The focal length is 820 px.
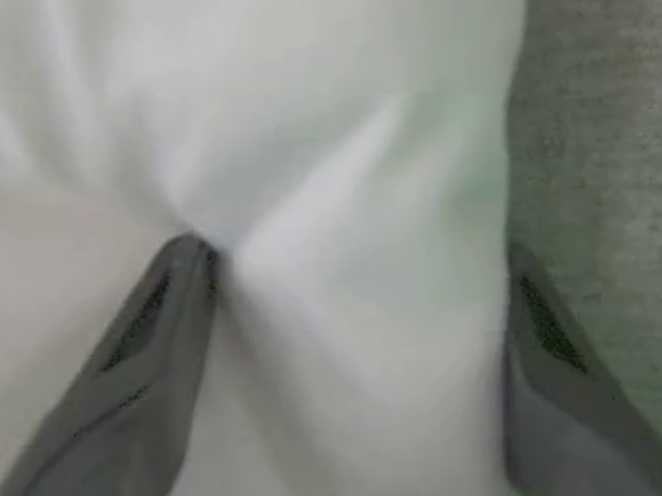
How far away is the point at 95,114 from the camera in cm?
9.9

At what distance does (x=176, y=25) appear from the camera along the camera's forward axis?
9.2cm

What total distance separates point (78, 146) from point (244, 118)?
2.5 centimetres

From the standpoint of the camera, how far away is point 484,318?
89mm

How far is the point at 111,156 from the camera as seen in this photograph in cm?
10.1

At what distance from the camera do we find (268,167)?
0.303 ft

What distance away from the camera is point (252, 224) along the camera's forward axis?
96 mm

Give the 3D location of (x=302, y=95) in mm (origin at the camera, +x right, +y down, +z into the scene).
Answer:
(-3, -17, 88)

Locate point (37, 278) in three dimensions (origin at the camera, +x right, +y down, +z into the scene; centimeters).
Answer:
(-3.9, 0.4, 11.0)

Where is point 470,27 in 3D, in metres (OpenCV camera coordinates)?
(0.015, -0.024, 0.086)

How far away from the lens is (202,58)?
9.1 cm

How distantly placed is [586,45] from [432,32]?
2.3 cm

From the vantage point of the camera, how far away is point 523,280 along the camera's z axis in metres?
0.091

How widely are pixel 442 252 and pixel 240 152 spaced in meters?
0.025

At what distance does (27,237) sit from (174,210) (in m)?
0.023

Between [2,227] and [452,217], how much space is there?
61 mm

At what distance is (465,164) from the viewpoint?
3.44 inches
